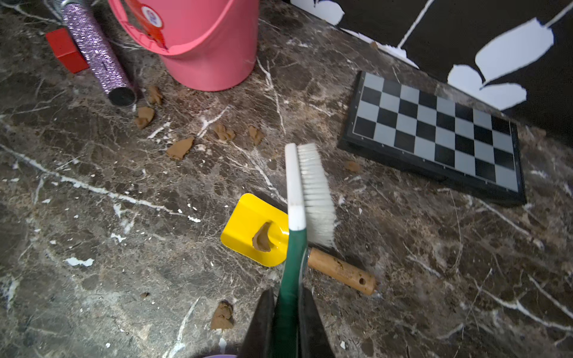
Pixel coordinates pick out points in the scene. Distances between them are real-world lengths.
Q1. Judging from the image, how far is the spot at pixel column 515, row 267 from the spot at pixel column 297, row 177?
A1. The distance from the spot at pixel column 515, row 267 to the spot at pixel column 297, row 177 is 14.9 in.

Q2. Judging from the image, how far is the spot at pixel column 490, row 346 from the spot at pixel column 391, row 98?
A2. The distance from the spot at pixel column 490, row 346 to the spot at pixel column 391, row 98 is 13.6 in.

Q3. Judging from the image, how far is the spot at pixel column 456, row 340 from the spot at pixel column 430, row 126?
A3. The distance from the spot at pixel column 456, row 340 to the spot at pixel column 430, row 126 is 11.0 in.

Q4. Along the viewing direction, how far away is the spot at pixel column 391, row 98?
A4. From where the picture was taken, the spot at pixel column 391, row 98 is about 13.3 in away.

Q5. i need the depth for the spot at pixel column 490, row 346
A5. The spot at pixel column 490, row 346 has a depth from the camera of 9.9 in.

